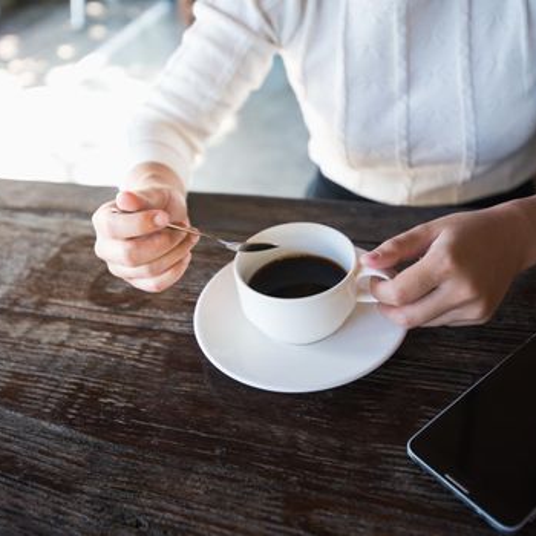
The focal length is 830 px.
- Sanity check: how long is the metal spoon at [218, 239] really? Measure in centimeters.
= 12.4
- How long is the white saucer at [285, 357], as best you can tell? Measure in centimeters.
= 13.5
- What's the distance between the white coffee cup at [308, 307] and the white saucer at [285, 357]? Measure in centimeters.
= 4.6
- the white coffee cup at [308, 307] how wide
Measure in centimeters.
= 8.2
- How much distance separates the camera from the white coffee cup at [308, 307]? Measure in centimeters.
= 55.2
